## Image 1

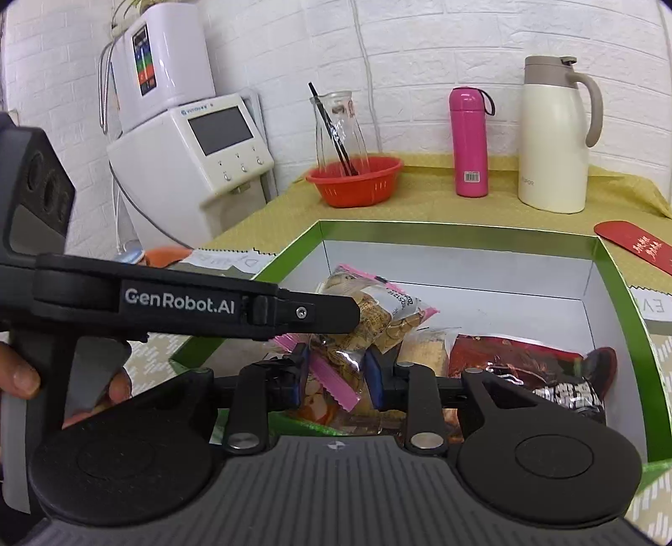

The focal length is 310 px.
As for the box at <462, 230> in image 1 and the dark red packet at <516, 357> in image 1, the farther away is the box.
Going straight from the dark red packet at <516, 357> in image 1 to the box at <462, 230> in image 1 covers 123 millimeters.
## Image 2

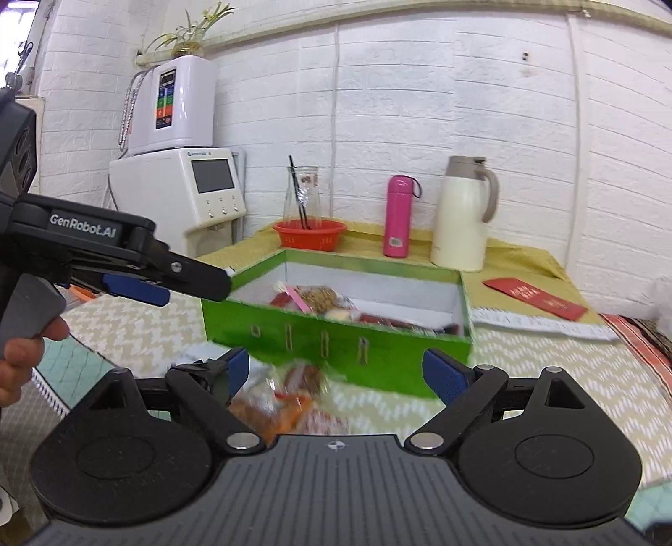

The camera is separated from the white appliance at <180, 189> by 719 millimeters.
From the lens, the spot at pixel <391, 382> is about 269 millimeters away.
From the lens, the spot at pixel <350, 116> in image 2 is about 760 millimeters away.
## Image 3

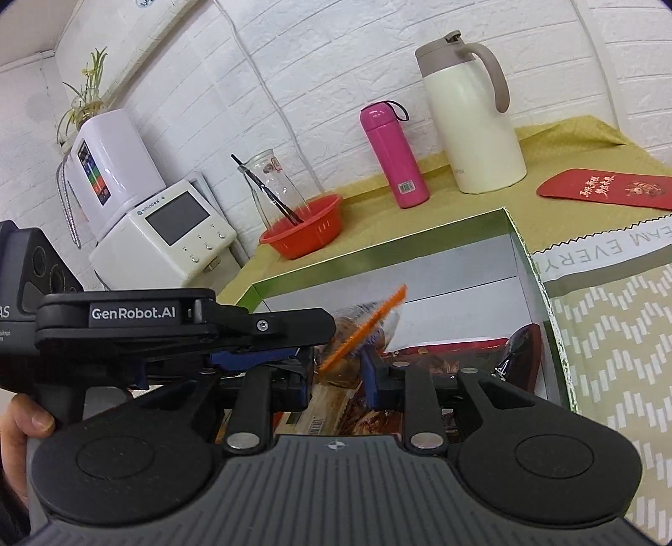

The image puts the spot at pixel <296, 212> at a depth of 593 millimeters.
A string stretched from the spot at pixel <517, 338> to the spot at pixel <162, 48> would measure 939 millimeters.
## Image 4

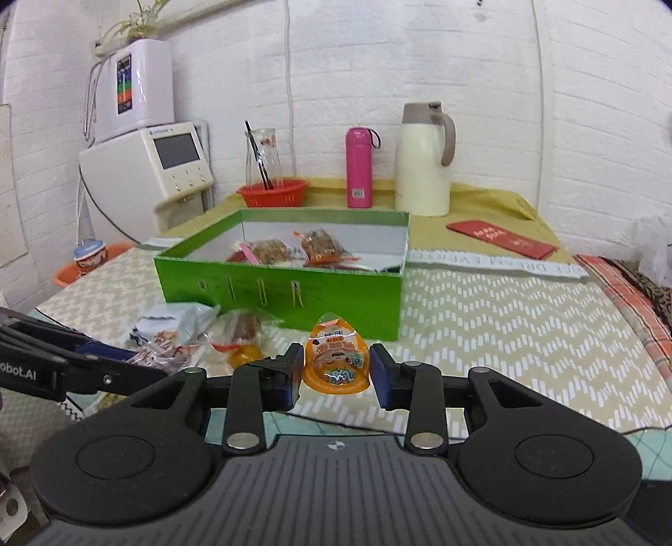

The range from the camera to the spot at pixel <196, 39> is 714 millimeters.
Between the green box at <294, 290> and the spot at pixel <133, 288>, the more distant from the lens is the spot at pixel <133, 288>.
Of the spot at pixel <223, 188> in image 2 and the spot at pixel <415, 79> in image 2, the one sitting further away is the spot at pixel <223, 188> in image 2.
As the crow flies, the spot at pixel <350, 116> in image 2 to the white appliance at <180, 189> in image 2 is 483 millimeters.
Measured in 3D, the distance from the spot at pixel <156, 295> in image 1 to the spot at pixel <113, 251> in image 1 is 1030 millimeters.
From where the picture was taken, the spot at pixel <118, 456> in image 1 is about 41 millimeters away.
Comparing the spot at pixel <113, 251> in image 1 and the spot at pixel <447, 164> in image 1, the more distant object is the spot at pixel <113, 251> in image 1.
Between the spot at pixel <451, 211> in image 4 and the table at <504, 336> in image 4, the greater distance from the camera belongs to the spot at pixel <451, 211> in image 4.
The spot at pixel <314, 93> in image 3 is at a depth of 559 millimeters.
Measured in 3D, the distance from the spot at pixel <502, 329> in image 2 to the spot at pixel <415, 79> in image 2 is 641 millimeters.
